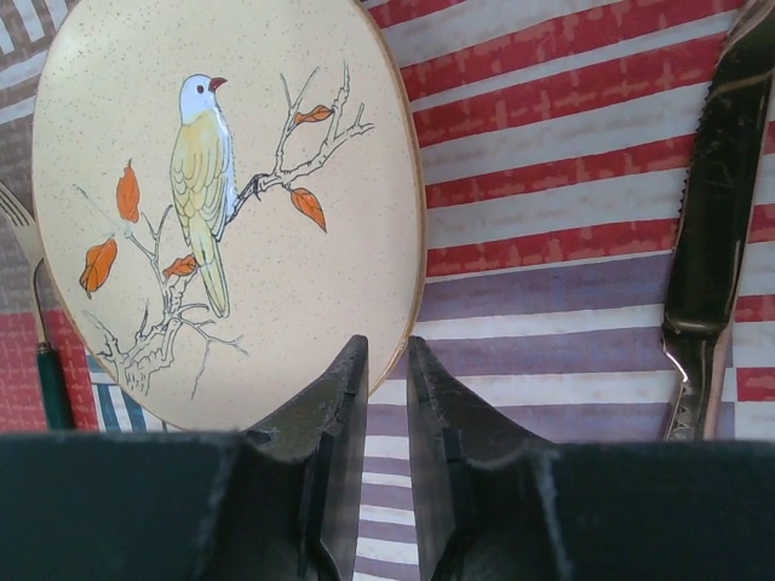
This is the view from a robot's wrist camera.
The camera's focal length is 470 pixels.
Query: Turn this photo upside down. Is the knife at column 717, row 206 then to the left or right of the gripper?
A) right B) left
Result: B
Query: Someone faces the lens and wants the knife at column 717, row 206. Starting from the fork at column 22, row 223, which way should they reach, their left or right?
A) left B) right
Result: A
Query: By the rule that equal-sized things look smaller with distance, which of two equal-sized objects at these positions would seem largest, the knife at column 717, row 206 or the fork at column 22, row 223?
A) the fork B) the knife
Result: B
Query: Does the knife at column 717, row 206 fail to be farther from the camera than the fork at column 22, row 223?
A) yes B) no
Result: A
